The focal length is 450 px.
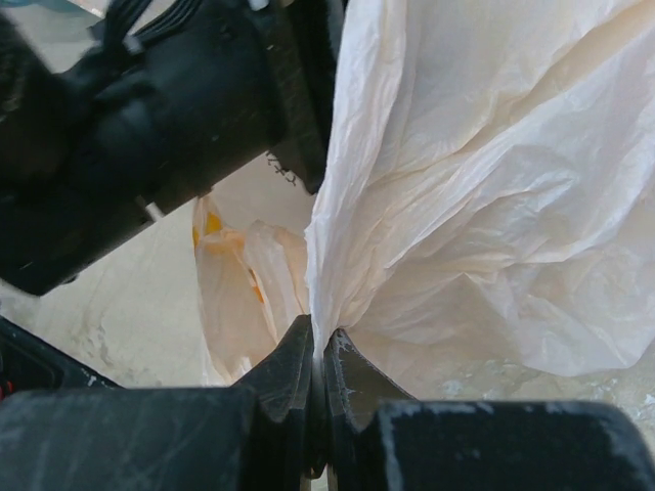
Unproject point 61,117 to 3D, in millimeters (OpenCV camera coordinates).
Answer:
(-69, -33, 114)

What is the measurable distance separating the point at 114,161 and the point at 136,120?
0.014m

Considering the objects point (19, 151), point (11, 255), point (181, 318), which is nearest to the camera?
point (19, 151)

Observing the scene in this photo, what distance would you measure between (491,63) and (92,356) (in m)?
0.406

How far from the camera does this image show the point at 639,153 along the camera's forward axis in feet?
0.559

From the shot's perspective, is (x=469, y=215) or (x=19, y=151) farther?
(x=469, y=215)

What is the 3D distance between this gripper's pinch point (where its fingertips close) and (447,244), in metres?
0.062

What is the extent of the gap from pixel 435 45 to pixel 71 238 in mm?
138

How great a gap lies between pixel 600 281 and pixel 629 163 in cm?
5.9

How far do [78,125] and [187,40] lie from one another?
0.134ft

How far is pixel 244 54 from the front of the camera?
13.8 cm

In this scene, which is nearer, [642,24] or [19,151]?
[19,151]

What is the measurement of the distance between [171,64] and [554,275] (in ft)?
0.581

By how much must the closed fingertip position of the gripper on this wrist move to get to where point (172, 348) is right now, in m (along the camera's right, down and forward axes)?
(-0.126, 0.057, 0.218)

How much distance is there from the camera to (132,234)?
15.6 centimetres

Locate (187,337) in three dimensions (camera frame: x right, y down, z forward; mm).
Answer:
(-114, 75, 359)

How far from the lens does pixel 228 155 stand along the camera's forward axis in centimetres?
15.6

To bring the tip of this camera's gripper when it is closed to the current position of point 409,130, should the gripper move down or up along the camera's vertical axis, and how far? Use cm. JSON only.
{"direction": "up", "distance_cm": 7.0}

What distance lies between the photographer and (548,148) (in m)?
0.165

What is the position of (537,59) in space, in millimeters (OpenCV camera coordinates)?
(77, -68, 163)

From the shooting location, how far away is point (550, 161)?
0.167 meters

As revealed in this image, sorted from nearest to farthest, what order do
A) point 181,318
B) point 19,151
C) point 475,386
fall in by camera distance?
point 19,151, point 475,386, point 181,318

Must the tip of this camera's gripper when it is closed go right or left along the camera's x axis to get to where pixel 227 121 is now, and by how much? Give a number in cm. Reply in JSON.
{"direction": "left", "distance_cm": 3.0}

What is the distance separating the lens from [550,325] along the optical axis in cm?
21.7

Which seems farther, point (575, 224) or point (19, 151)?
point (575, 224)

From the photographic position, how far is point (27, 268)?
0.135 meters

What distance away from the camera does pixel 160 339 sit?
37.2 centimetres
